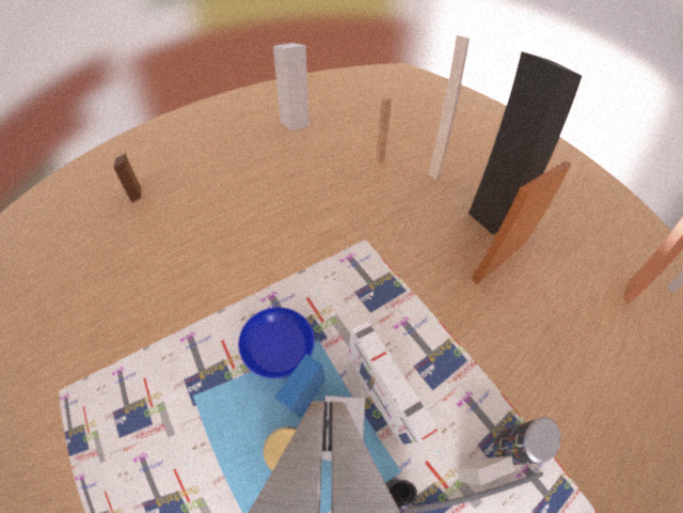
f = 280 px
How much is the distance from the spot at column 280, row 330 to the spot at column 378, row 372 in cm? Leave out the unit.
23
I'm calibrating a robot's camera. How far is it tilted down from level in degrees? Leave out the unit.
51
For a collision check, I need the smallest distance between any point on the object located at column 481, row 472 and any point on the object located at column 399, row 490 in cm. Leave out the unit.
9
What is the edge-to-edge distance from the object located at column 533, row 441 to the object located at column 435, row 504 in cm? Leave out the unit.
3
